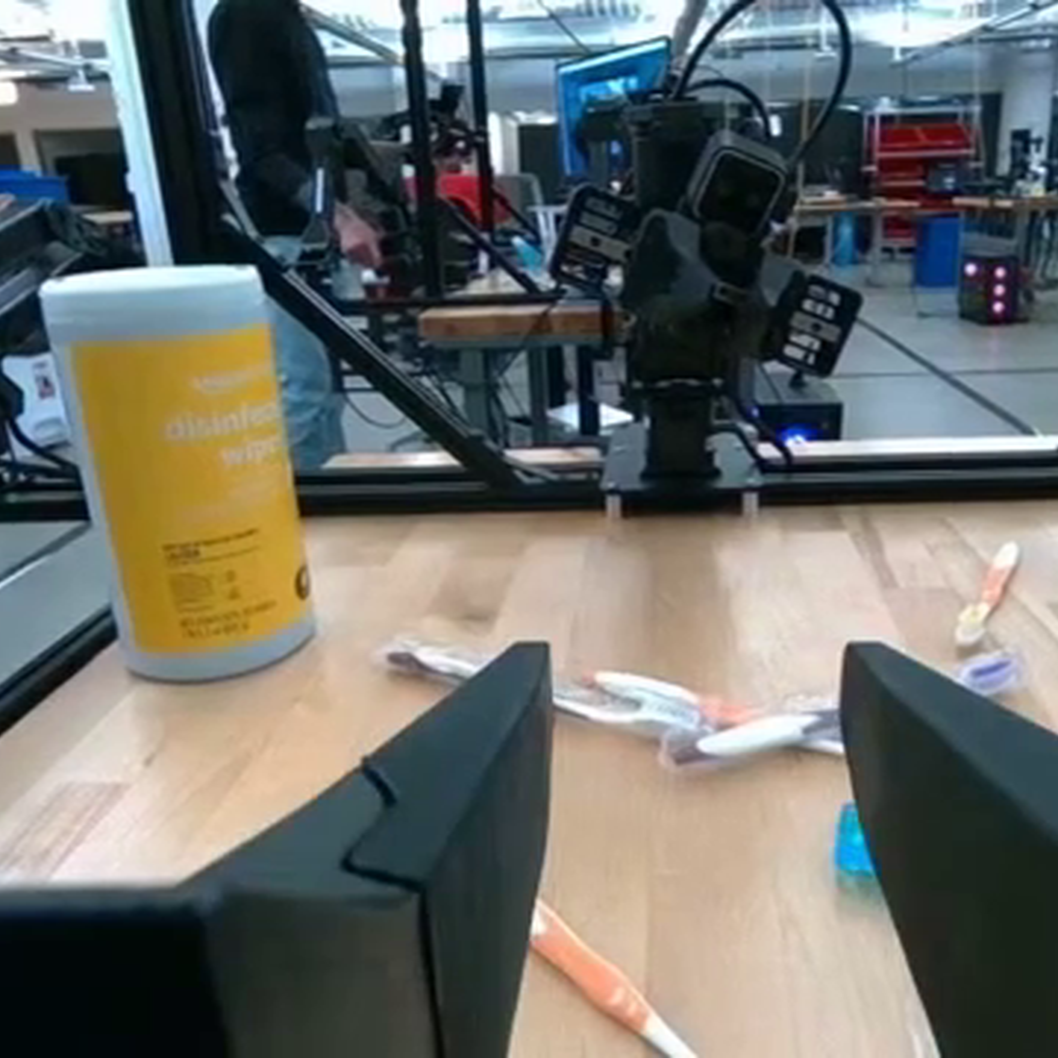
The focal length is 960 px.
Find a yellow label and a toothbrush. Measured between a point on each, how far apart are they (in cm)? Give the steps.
Yellow label: at (183, 409), depth ~ 47.2 cm
Toothbrush: at (971, 621), depth ~ 54.8 cm
Gap in the image plane ~ 43.3 cm
Depth gap = 54.8 - 47.2 = 7.6 cm
Straight-line distance = sqrt(gap in the image plane**2 + depth gap**2) = sqrt(43.3**2 + 7.6**2) = 44.0 cm
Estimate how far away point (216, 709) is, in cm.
49.3
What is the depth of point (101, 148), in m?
4.945
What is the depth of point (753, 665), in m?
0.514
